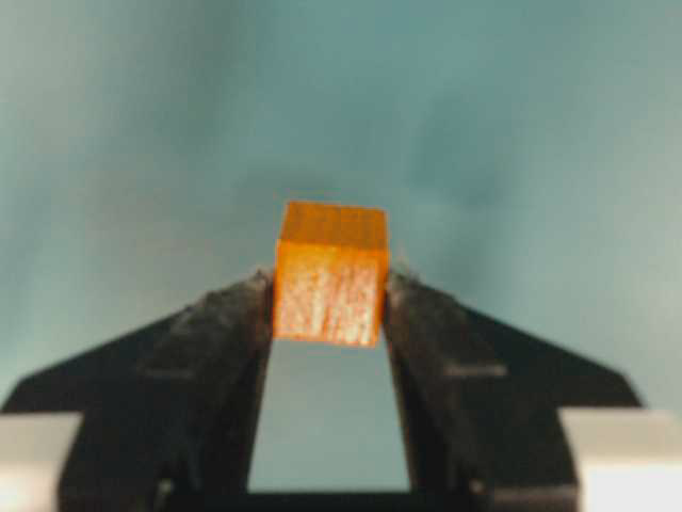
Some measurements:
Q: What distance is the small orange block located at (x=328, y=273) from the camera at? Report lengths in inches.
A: The camera is 5.6 inches from the small orange block located at (x=328, y=273).
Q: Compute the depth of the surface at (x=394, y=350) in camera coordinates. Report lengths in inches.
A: 5.3 inches, roughly.
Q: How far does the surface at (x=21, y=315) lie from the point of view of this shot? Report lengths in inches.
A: 11.0 inches from the camera.
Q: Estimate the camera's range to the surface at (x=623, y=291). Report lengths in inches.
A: Approximately 8.0 inches.
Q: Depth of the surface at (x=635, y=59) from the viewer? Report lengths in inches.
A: About 7.6 inches.
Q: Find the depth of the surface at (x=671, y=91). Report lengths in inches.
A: 7.5 inches, roughly.
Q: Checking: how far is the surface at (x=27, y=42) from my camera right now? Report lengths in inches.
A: Roughly 10.1 inches from the viewpoint.
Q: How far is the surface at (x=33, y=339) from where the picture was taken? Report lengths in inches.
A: 11.0 inches from the camera.
